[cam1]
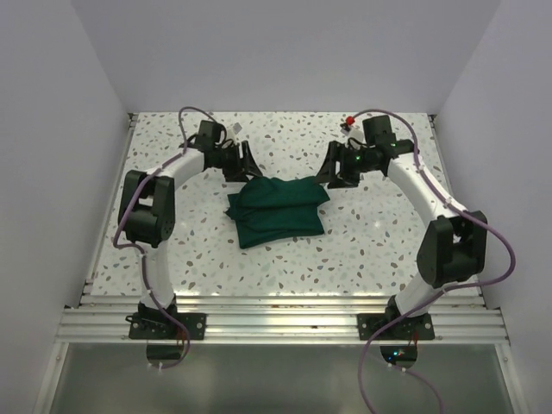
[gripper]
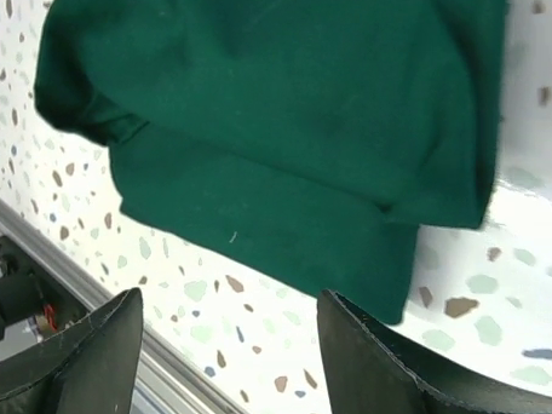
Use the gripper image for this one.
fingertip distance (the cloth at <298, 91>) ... 0.12 meters
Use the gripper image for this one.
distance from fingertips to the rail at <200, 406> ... 0.37 meters
